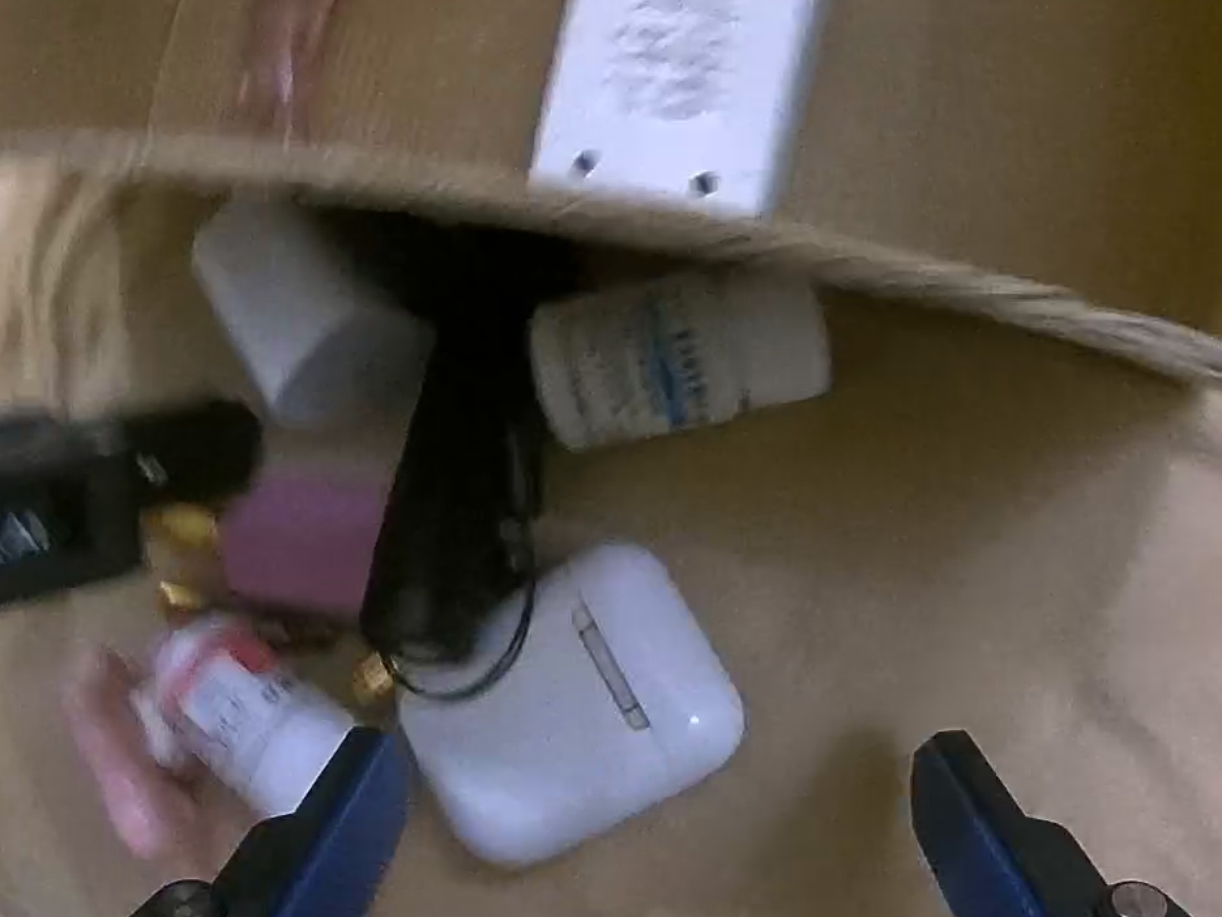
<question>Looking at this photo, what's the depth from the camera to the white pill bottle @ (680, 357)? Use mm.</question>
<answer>Looks like 126 millimetres.</answer>
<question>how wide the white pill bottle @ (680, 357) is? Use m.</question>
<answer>About 0.025 metres.</answer>
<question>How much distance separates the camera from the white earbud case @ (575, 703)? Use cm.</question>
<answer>12.4 centimetres from the camera.</answer>
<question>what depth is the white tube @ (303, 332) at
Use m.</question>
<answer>Looks like 0.121 metres.</answer>
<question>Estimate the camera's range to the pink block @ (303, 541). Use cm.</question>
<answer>It's roughly 12.7 centimetres from the lens.</answer>
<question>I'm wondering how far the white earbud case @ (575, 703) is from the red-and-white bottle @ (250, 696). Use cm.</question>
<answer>6.0 centimetres</answer>
